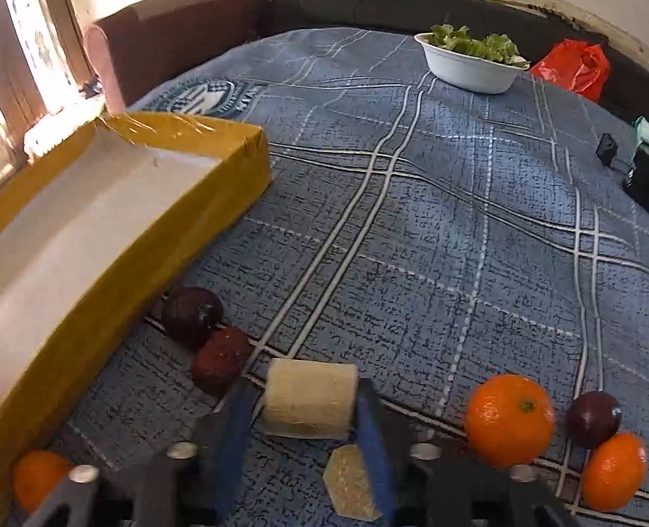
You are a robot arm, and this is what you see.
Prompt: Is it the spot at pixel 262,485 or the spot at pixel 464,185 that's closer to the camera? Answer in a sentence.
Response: The spot at pixel 262,485 is nearer the lens.

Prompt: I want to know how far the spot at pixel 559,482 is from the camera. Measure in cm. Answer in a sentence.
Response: The depth is 9.6cm.

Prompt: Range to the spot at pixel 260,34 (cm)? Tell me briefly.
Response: Roughly 133.1cm from the viewpoint.

